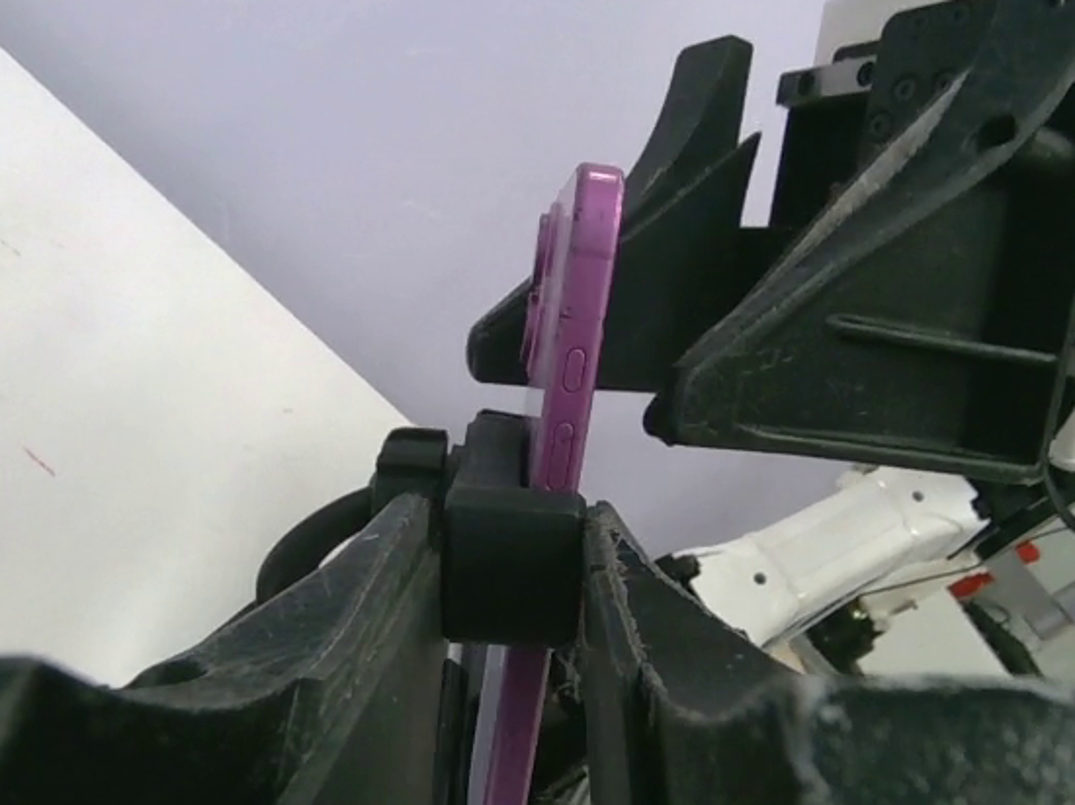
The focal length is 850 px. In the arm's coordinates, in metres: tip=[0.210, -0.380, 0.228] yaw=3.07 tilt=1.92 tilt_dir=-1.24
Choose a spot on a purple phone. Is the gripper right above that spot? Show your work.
Purple phone: pixel (577, 251)
Going straight down, the gripper lands at: (512, 511)
Gap right in the picture ≈ -0.026 m (measured parallel to the ground, though from here the point appears right of the landing spot)
Gap up in the picture ≈ -0.001 m
Picture right, in the arm's axes = (cos(yaw), sin(yaw)) = (cos(3.07), sin(3.07)) = (-0.997, 0.072)
Picture up, in the arm's axes = (-sin(yaw), cos(yaw)) = (-0.072, -0.997)
Move = gap right × picture right + gap up × picture up = -0.026 × (-0.997, 0.072) + (-0.001) × (-0.072, -0.997) = (0.026, -0.001) m
Target = tip + move = (0.210, -0.380) + (0.026, -0.001) = (0.236, -0.381) m
Length of the move = √(0.026² + (-0.001)²) = 0.026 m
Lined up (within 0.02 m)? 0.026 ≥ 0.02, so no
